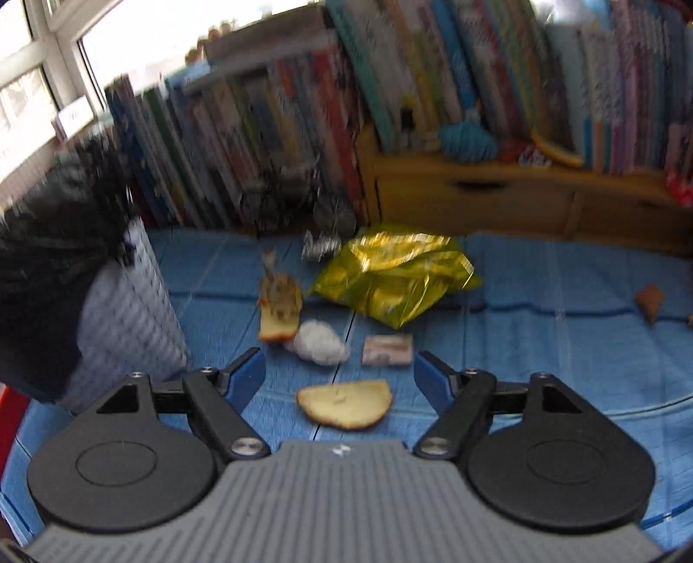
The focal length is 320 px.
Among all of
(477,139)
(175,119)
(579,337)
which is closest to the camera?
(579,337)

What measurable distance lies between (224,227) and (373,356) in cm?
34.9

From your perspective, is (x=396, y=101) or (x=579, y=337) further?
(x=396, y=101)

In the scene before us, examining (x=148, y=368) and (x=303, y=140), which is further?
(x=303, y=140)

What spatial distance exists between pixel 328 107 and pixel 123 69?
0.718 m

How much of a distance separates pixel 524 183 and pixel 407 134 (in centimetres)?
14.7

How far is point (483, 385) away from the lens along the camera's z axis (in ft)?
0.268

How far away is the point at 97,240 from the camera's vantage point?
0.568ft

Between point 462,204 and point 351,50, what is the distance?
21.4cm

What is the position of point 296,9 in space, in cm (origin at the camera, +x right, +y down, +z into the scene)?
(-5.1, -29.7, 26.7)

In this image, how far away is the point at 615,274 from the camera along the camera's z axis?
272 millimetres

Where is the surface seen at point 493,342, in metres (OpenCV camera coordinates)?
(0.135, 0.060, 0.264)

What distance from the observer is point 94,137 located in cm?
16.9

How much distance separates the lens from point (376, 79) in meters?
0.314

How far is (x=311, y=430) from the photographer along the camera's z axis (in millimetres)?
244

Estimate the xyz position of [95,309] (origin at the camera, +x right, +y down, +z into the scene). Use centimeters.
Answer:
(-18.4, 2.6, 18.6)

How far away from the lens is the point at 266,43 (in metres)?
0.299

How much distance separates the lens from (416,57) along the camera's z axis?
0.970ft

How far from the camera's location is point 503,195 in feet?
1.064

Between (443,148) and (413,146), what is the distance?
4.3 centimetres

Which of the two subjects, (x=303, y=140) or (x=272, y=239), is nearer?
(x=303, y=140)

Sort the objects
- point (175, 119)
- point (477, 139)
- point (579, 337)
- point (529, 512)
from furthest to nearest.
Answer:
point (175, 119)
point (477, 139)
point (579, 337)
point (529, 512)

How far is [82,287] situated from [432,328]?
0.964ft
